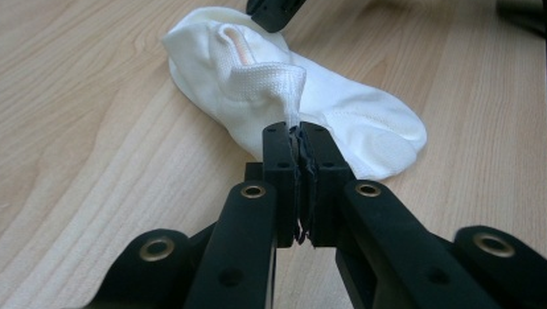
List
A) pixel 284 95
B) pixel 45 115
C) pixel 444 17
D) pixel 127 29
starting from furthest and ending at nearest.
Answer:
pixel 444 17
pixel 127 29
pixel 45 115
pixel 284 95

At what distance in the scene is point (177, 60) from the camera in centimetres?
16.7

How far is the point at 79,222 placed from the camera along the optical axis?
5.25 inches

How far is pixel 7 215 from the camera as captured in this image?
132mm

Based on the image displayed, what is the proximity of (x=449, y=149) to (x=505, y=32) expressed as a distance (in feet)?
0.56

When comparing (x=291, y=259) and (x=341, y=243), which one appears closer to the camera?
(x=341, y=243)

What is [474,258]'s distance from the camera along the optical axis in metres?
0.06

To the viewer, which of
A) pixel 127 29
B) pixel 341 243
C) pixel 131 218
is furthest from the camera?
pixel 127 29

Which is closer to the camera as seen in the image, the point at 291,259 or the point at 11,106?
the point at 291,259

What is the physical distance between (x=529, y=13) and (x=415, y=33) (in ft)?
0.47

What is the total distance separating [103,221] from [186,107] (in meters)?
0.08

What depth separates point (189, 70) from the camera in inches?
6.47

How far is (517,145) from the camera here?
18.9cm

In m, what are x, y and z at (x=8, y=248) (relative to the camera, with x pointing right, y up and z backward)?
(-0.116, -0.041, -0.124)

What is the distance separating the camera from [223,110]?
0.15 meters

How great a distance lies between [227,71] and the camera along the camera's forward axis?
5.32 inches

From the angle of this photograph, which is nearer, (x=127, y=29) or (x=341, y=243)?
(x=341, y=243)

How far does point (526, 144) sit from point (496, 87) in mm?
53

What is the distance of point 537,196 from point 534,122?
0.214ft

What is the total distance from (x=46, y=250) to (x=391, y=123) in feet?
0.63

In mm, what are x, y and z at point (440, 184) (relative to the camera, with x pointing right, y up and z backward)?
(97, -17, -166)

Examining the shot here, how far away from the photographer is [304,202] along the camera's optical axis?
0.303 feet

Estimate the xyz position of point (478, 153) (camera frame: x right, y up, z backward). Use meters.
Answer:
(0.131, 0.000, -0.182)
